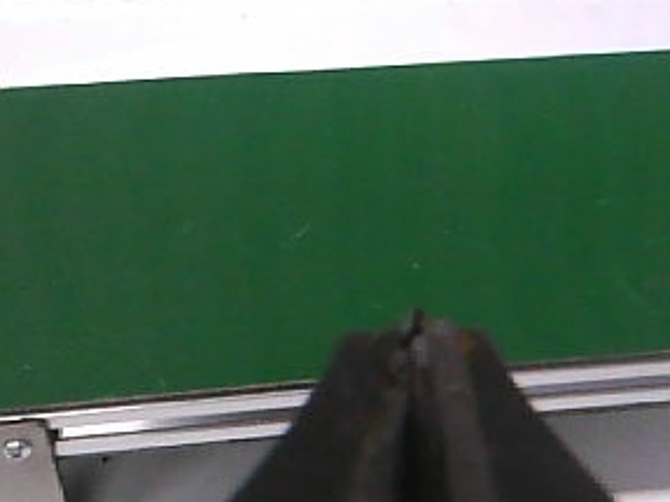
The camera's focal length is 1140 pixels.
**Is the spot at pixel (180, 386) at a shallower depth than the spot at pixel (344, 496)? Answer yes or no.**
No

**Please give distance of the spot at pixel (521, 482) from the spot at pixel (52, 288). Answer in cm. Leave out the unit.**
29.5

**If I'm looking through this camera, how far away is the spot at pixel (414, 486) in cm? Leave out the unit.**
10.9

**The spot at pixel (447, 458) is how far from the camera in cm? Leave out the unit.**
9.1

**How far back from the lens is the spot at pixel (52, 288) in cm? Leave out the unit.**
36.2

**What's the straight distance from the spot at pixel (386, 365) over to the spot at pixel (414, 486) in cm? Leave out the unit.**
1.2

